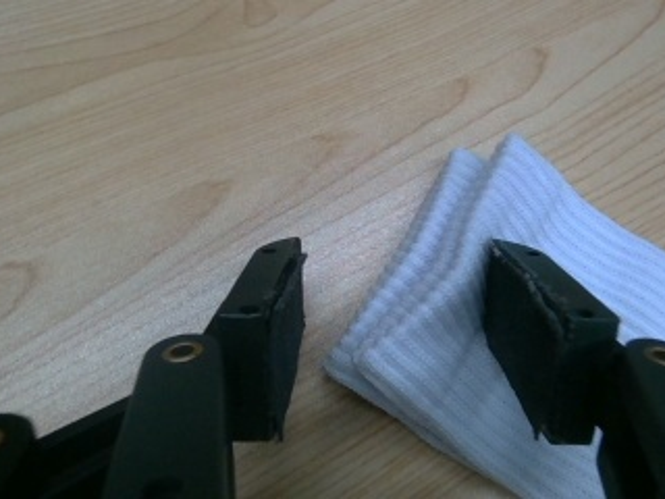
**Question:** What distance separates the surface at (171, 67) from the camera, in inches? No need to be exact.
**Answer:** 6 in

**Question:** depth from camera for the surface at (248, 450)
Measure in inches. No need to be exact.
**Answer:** 4 in

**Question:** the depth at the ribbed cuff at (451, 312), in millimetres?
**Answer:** 86 mm

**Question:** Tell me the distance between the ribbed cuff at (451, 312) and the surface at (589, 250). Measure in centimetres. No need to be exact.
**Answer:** 4 cm

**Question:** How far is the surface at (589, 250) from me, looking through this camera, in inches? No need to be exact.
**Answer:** 4 in

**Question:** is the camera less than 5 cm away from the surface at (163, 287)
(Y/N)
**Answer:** N

